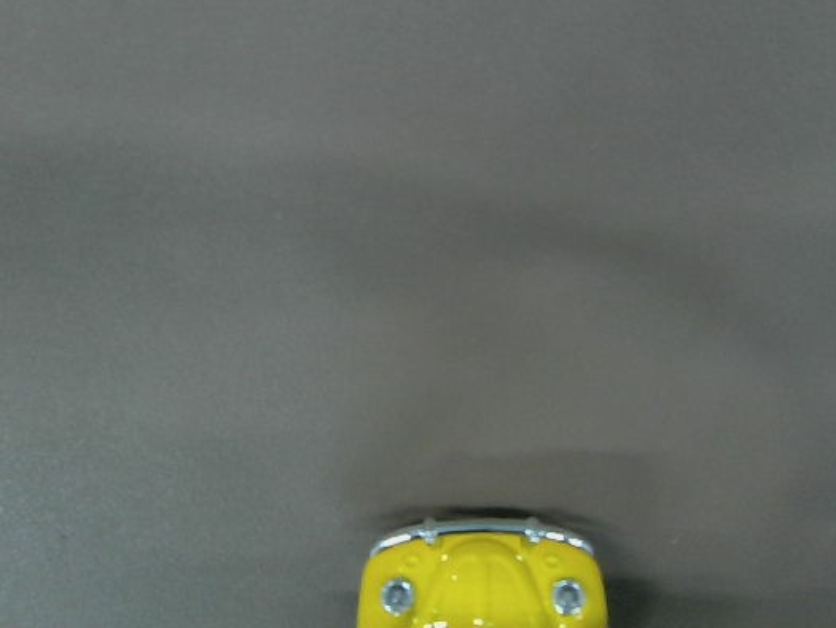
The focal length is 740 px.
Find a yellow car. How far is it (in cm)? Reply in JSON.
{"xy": [478, 588], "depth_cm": 13.2}
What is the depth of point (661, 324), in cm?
13.6
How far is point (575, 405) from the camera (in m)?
0.143
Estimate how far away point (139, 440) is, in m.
0.142
